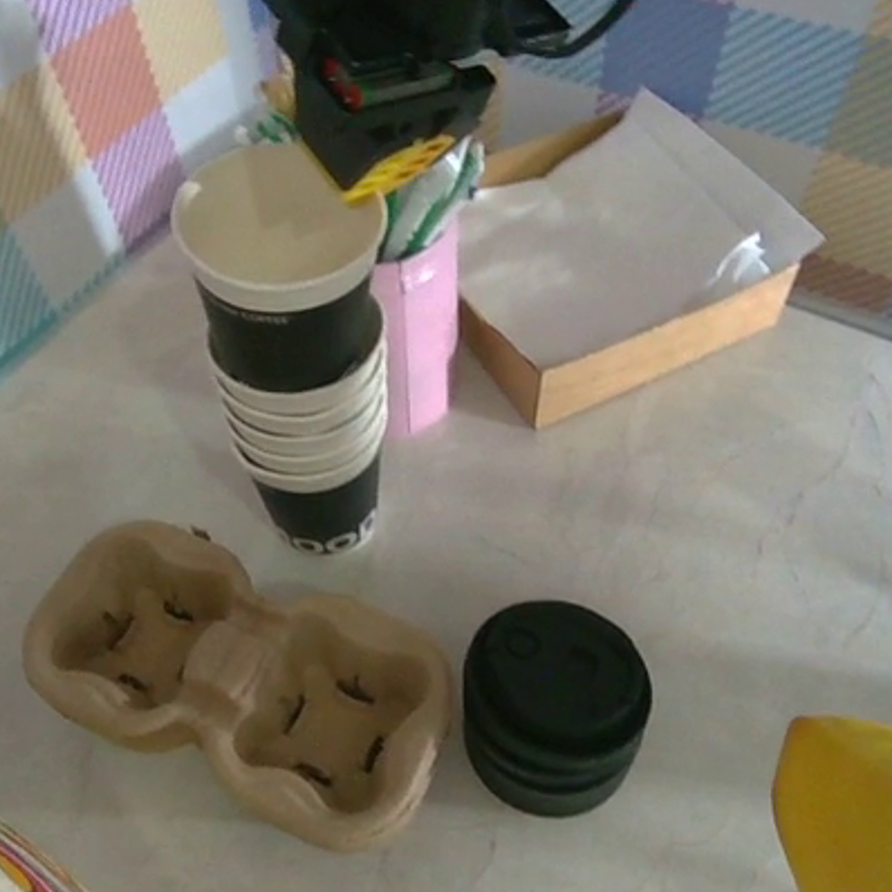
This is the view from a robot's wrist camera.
[request] If a tool sweeps the takeout coffee cup @ (281, 252) leftward in the camera image, does the takeout coffee cup @ (281, 252) get closer to the pink cup @ (415, 287)?
[reply] no
[request] In a horizontally flipped copy of this photo, is the pink cup @ (415, 287) to the left or right of the takeout coffee cup @ (281, 252)?
[reply] left
